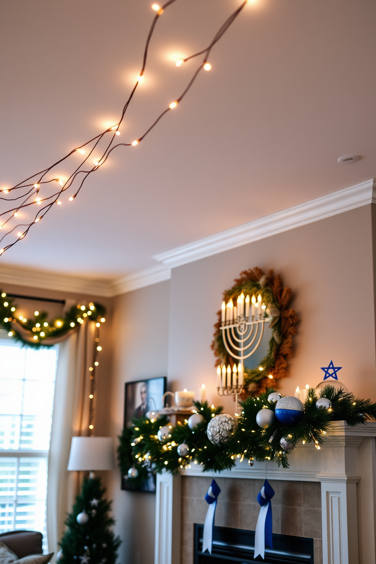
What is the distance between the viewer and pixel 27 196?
3.88m

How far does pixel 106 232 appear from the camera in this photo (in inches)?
180

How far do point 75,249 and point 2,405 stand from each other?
1.61 m

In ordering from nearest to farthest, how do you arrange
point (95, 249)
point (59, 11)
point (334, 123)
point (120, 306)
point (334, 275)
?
point (59, 11)
point (334, 123)
point (334, 275)
point (95, 249)
point (120, 306)

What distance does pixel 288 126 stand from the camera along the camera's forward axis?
296 centimetres

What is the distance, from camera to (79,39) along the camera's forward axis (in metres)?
2.34

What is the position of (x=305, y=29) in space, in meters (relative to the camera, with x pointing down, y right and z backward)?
(-0.94, 0.43, -2.25)

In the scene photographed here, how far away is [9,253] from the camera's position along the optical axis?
5094mm

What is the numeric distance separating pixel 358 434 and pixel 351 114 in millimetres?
1622

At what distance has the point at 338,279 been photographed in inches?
144

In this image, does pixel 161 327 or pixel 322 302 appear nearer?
pixel 322 302

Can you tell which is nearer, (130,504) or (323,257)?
(323,257)

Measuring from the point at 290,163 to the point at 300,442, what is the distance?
1576 mm

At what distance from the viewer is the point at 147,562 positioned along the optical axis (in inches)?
197

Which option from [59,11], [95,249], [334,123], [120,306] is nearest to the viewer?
[59,11]

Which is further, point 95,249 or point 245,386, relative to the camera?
point 95,249

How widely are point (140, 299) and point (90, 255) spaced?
808 mm

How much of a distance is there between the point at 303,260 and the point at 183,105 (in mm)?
1519

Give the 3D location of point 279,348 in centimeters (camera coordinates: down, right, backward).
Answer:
(43, 59, -389)

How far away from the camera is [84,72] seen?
2.55 meters

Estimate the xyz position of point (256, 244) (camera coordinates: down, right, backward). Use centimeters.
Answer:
(-27, 49, -432)

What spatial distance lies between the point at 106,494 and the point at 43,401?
42.4 inches

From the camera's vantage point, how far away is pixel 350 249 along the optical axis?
3627 millimetres
